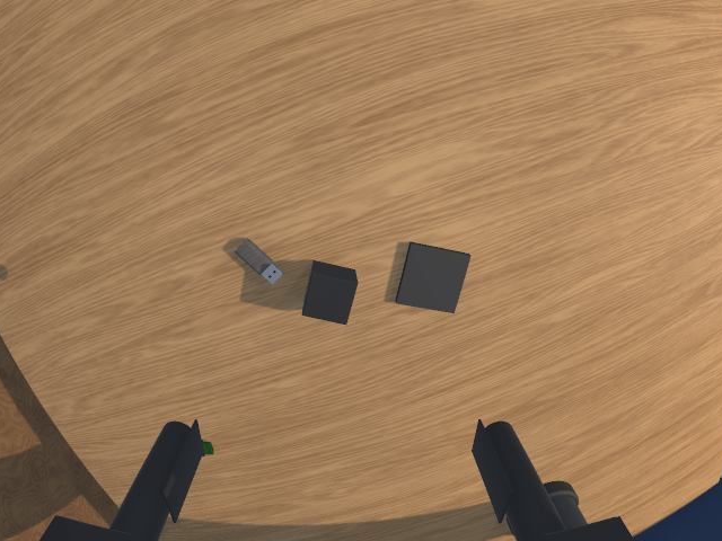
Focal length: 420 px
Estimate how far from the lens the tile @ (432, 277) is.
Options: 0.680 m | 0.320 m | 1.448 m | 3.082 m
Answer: 0.320 m
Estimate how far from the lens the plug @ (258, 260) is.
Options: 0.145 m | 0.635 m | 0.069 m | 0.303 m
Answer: 0.303 m
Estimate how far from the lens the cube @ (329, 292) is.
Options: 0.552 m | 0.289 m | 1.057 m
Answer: 0.289 m
